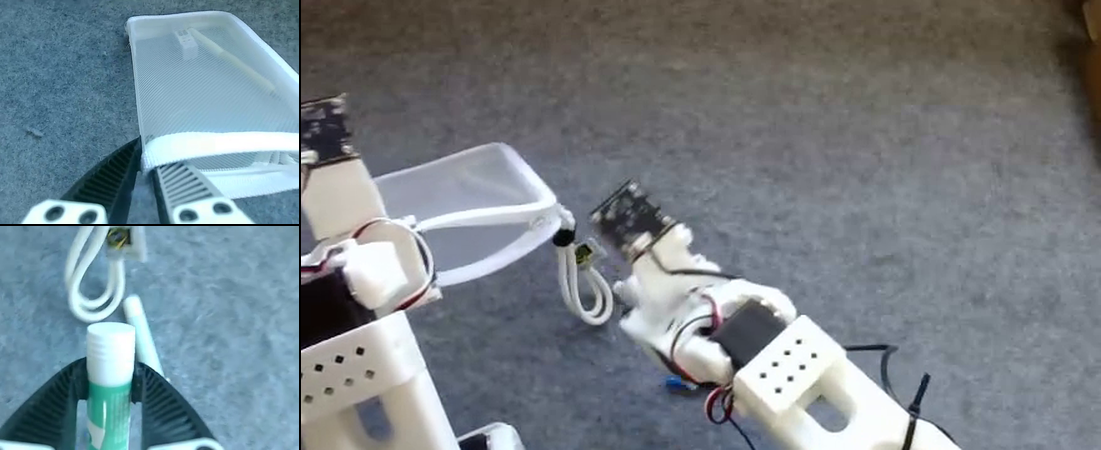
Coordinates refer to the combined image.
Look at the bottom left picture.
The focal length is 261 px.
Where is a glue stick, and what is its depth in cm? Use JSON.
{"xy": [110, 400], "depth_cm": 11.3}
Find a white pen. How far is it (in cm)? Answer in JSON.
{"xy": [143, 339], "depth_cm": 17.7}
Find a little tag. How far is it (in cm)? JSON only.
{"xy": [123, 238], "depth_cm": 14.6}
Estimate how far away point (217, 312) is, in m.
0.188
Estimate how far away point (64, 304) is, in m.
0.188
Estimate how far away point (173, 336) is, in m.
0.185
